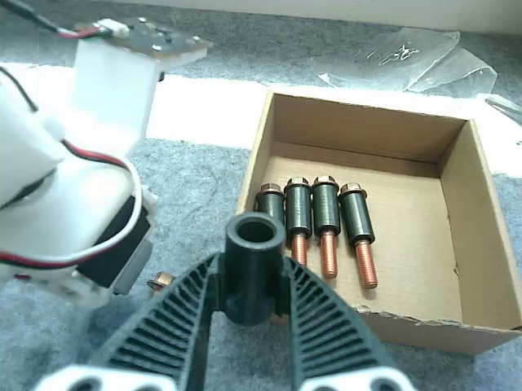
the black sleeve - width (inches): 0.7
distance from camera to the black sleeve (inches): 4.2
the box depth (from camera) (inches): 9.1
